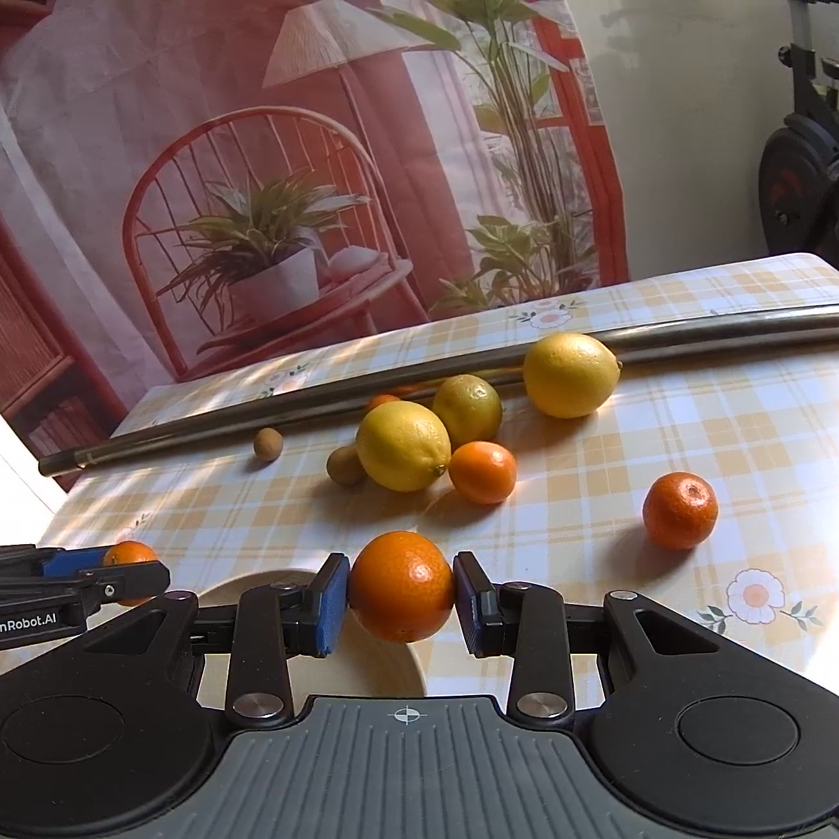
(1) Between the smaller orange located at [482, 470] and the long metal pole located at [321, 406], which is at greater depth?
Solution: The long metal pole
(2) Before I pick it up, is the smaller orange located at [482, 470] wider than 8cm?
Solution: No
